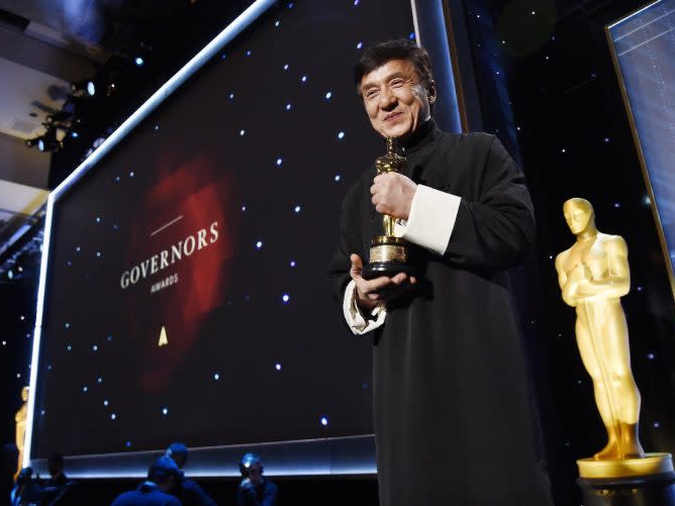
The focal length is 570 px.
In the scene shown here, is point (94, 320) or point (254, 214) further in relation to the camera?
point (94, 320)

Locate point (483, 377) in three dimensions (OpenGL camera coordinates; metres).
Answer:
(0.22, -0.19, -0.85)

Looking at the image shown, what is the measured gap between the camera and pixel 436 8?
2.59 m

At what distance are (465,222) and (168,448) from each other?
10.1 feet

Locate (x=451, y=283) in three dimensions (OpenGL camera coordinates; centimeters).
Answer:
(19, -5, -93)

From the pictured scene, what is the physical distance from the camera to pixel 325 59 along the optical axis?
10.6 ft

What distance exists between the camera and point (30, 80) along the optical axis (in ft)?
19.0

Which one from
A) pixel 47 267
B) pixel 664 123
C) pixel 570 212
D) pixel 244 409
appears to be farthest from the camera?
pixel 47 267

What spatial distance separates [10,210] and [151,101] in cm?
402

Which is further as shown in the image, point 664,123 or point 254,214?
point 254,214

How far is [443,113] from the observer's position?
7.63 ft

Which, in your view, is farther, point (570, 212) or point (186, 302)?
point (186, 302)

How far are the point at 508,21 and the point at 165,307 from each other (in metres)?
2.87

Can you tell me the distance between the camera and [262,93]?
12.0ft

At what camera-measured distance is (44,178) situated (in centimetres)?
717

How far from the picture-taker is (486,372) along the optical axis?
850 mm

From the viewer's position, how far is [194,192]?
404cm

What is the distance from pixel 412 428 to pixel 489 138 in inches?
21.9

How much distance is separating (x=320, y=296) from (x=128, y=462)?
205 centimetres

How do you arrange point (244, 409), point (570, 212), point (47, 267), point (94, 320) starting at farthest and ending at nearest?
1. point (47, 267)
2. point (94, 320)
3. point (244, 409)
4. point (570, 212)

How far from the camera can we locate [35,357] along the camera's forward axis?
5.51 m

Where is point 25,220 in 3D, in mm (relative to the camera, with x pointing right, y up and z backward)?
(-4308, 447, -7985)

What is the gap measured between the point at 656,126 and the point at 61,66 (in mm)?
5430
